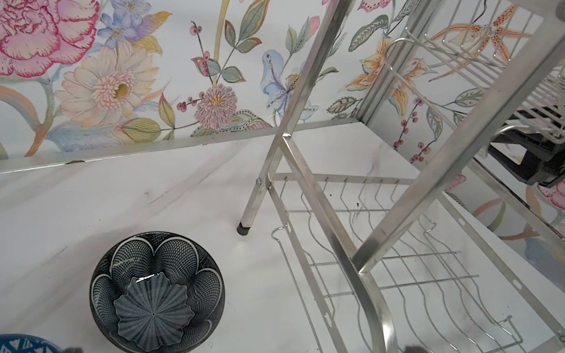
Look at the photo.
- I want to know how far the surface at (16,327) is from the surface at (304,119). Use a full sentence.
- The surface at (304,119) lies at a distance from the surface at (16,327) of about 65.7cm.
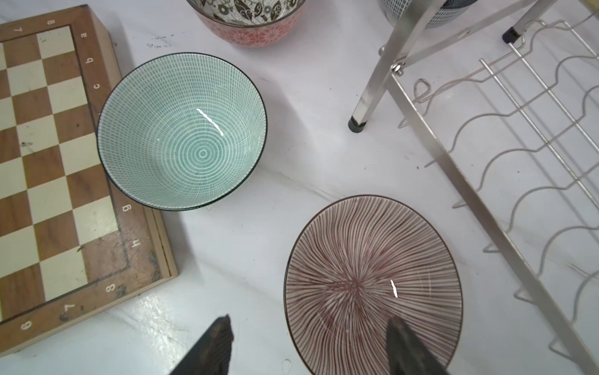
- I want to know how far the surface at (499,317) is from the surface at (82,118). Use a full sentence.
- The surface at (82,118) lies at a distance from the surface at (499,317) of about 38.2cm.
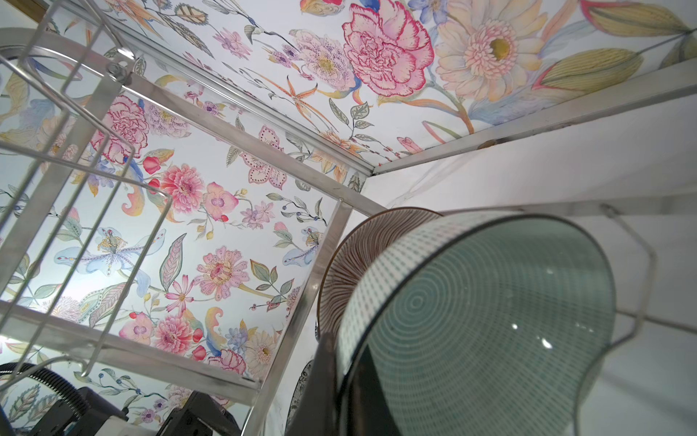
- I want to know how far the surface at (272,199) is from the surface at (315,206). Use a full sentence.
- The surface at (315,206) lies at a distance from the surface at (272,199) of about 13.7cm.
